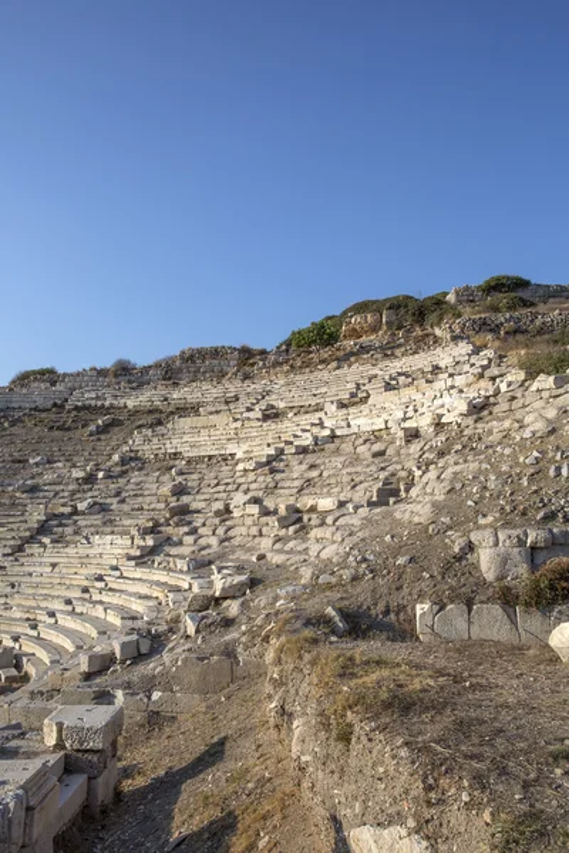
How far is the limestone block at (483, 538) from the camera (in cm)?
826.6
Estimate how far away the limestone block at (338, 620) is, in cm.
747.1
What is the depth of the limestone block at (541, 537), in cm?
791.4
